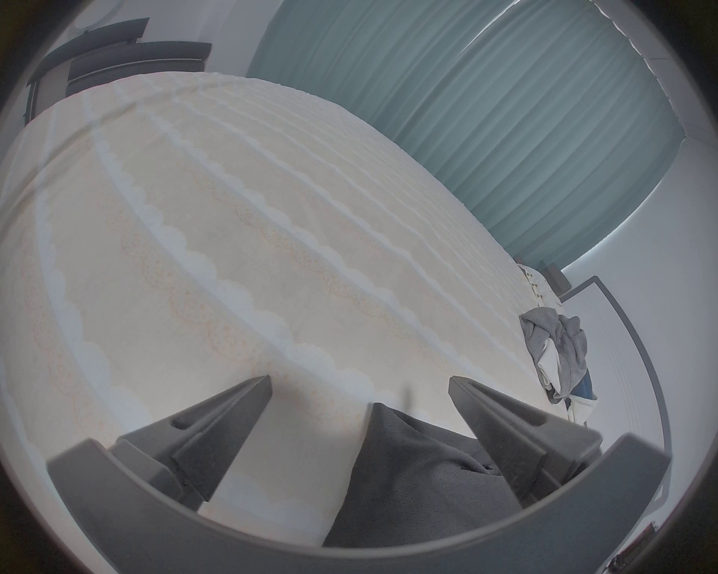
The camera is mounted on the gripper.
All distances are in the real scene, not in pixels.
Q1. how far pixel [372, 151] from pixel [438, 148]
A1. 101.1 centimeters

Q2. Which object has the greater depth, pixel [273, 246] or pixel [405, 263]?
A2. pixel [405, 263]

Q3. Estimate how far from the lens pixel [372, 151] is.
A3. 46.0 centimeters

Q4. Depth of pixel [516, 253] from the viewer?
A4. 127.4 centimeters

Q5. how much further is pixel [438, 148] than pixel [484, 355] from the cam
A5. 89.7 centimeters

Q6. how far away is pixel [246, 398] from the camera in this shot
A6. 6.5 centimeters

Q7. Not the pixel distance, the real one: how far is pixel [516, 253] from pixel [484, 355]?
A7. 158.6 centimeters

